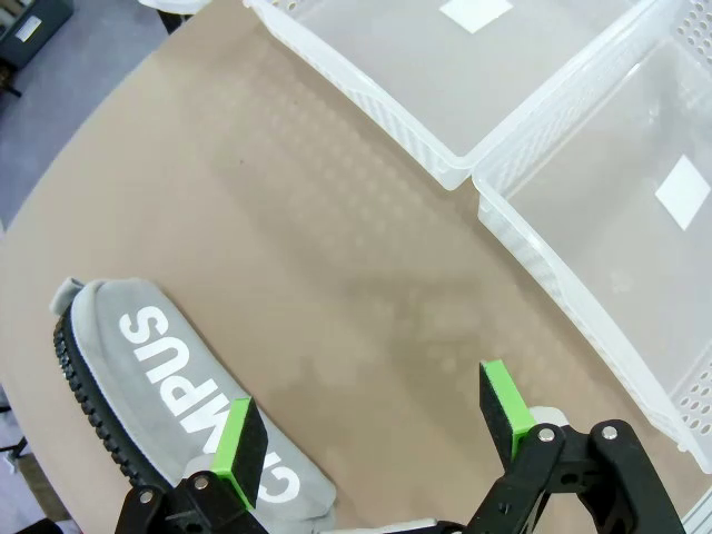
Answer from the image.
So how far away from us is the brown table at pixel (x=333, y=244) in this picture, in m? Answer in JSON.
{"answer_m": 0.254}
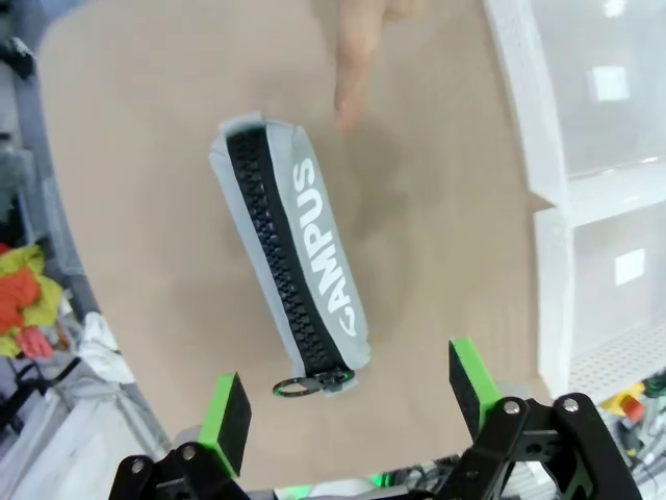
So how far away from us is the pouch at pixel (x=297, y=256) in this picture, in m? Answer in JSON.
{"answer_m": 0.229}
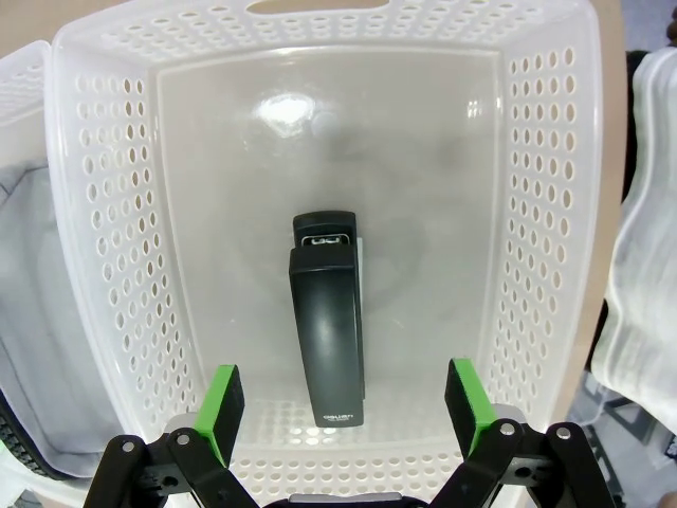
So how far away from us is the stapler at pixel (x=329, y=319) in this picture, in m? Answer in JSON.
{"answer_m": 0.169}
